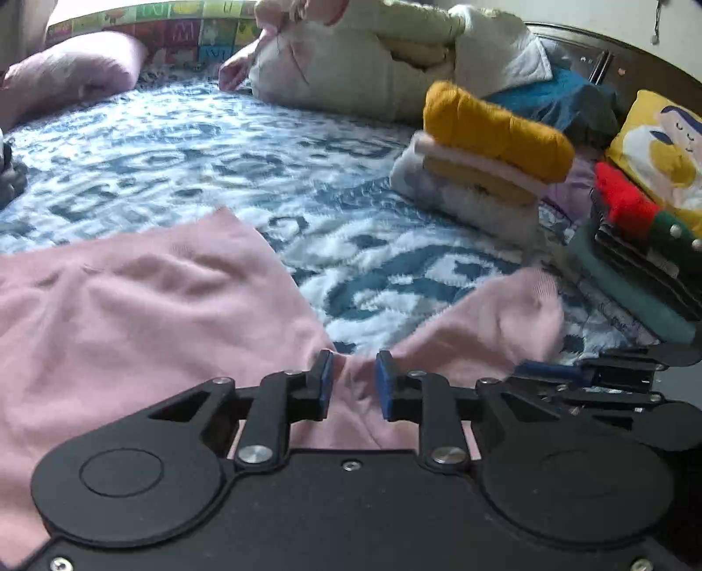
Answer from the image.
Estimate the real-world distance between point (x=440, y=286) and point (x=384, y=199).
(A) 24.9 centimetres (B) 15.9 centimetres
B
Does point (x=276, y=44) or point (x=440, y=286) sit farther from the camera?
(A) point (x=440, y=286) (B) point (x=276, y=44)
B
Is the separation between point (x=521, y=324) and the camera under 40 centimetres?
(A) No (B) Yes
B
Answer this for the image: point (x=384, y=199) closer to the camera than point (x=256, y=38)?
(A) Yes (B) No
A
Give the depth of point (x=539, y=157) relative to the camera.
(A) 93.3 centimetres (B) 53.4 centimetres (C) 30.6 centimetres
C
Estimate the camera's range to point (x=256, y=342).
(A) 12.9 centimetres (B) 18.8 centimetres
B
